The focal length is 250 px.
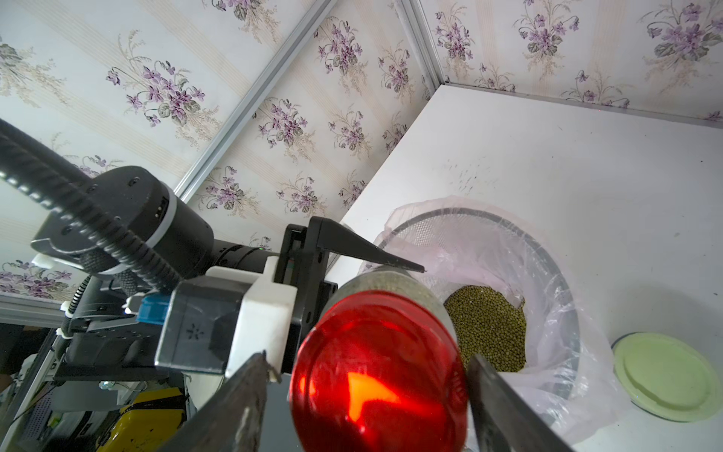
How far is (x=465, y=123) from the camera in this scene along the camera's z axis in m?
0.698

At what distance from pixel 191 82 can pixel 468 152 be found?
634mm

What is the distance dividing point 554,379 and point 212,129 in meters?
0.671

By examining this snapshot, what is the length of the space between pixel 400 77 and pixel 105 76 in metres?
0.673

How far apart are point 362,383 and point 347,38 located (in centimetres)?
73.0

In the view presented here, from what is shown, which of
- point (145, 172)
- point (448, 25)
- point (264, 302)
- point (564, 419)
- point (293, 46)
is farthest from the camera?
point (448, 25)

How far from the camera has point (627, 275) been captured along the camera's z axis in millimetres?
402

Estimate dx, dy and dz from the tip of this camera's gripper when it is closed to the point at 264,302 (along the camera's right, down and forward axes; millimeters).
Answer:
(-40, -22, 5)

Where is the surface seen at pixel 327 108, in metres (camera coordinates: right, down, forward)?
(-0.098, -0.291, 0.684)

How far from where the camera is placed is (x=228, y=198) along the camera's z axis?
64.0 centimetres

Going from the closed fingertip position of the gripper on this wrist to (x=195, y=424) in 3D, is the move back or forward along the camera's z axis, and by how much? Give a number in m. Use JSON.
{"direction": "back", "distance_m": 0.030}

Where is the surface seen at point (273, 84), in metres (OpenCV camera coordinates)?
(-0.199, -0.286, 0.556)

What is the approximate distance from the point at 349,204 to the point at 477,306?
52.4cm

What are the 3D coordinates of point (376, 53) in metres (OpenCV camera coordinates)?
(0.034, -0.435, 0.693)

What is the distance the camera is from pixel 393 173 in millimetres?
765

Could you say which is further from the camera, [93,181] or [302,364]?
[93,181]

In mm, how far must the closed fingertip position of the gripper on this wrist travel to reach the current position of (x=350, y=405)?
15

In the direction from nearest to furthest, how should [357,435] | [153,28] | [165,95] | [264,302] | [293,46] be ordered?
1. [357,435]
2. [264,302]
3. [153,28]
4. [165,95]
5. [293,46]

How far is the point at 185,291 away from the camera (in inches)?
3.78

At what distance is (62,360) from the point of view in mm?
224

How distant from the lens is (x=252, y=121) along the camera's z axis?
0.592 meters

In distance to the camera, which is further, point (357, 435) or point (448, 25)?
point (448, 25)

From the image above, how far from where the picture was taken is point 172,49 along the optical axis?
1.515ft

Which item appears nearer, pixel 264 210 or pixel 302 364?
pixel 302 364

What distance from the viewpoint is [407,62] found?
761 mm

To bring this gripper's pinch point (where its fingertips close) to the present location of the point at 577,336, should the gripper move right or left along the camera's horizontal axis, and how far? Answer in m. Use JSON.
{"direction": "right", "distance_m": 0.172}

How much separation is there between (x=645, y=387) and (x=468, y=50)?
730 mm
